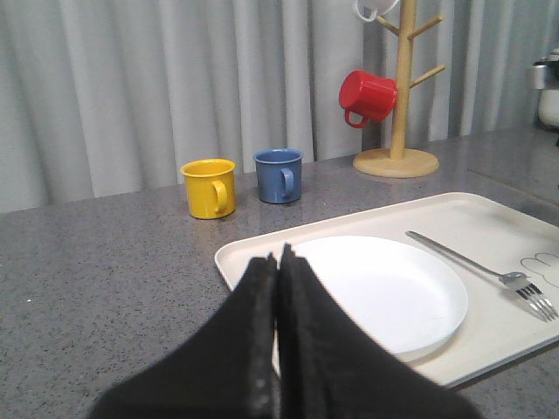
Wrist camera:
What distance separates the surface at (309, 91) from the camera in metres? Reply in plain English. Looks like 0.803 meters.
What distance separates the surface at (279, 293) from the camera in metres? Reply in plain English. Looks like 0.111 meters.
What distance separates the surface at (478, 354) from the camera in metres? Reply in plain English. Looks like 0.335 meters.
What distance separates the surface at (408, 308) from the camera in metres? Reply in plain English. Looks like 0.386 meters.
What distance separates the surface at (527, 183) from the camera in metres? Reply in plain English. Looks like 0.677 meters.
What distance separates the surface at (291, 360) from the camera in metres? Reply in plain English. Looks like 0.086 meters.
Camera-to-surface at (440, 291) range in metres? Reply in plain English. Approximately 0.399 meters.
